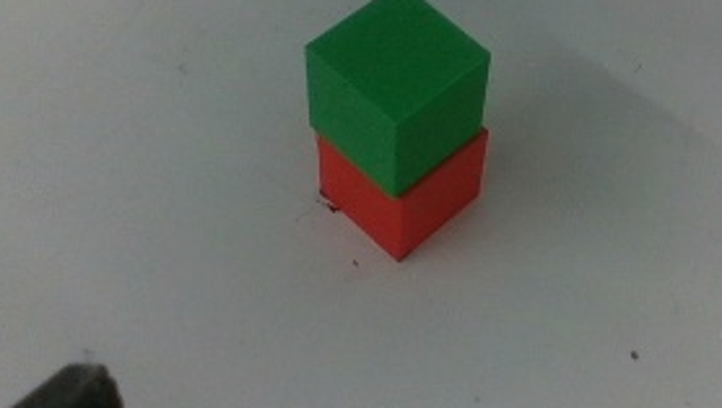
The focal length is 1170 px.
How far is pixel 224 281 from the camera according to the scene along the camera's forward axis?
0.495 meters

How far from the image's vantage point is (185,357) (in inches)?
18.78

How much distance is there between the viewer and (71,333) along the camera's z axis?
482 mm

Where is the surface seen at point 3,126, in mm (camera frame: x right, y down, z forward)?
(-158, -35, 532)

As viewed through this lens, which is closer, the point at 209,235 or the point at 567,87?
the point at 209,235

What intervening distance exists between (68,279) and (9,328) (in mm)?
30

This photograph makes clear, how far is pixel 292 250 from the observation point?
1.647 ft

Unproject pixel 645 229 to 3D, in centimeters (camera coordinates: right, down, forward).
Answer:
(12.5, 1.1, 51.1)

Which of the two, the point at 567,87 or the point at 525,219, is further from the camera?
the point at 567,87

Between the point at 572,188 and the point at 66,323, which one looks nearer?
the point at 66,323

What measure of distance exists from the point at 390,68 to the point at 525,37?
154 mm

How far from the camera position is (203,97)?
1.776 ft

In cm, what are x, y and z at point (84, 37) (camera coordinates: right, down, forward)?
(-13.0, -7.8, 55.8)

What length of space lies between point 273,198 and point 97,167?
0.258ft

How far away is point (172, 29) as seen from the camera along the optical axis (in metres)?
0.561

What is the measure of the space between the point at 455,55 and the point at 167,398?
175 mm

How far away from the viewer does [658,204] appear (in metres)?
0.518

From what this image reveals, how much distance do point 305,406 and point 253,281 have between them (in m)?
0.059

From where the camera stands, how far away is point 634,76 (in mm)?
554

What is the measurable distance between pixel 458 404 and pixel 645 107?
0.174 m

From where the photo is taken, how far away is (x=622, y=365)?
0.478m
